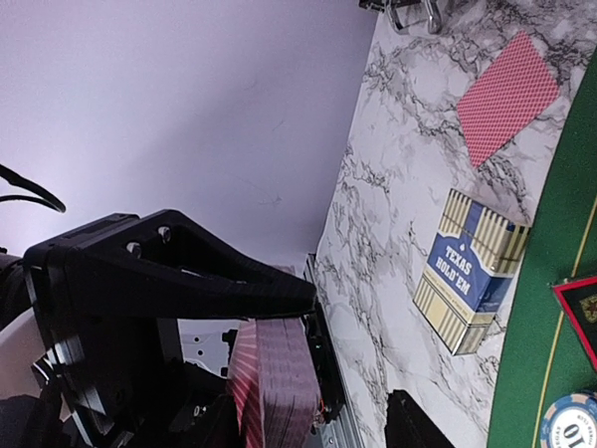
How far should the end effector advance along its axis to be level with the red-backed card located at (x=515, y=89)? Approx. 14.1 cm
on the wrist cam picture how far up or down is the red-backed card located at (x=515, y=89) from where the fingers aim 9.4 cm up
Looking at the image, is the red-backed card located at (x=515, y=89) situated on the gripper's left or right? Right
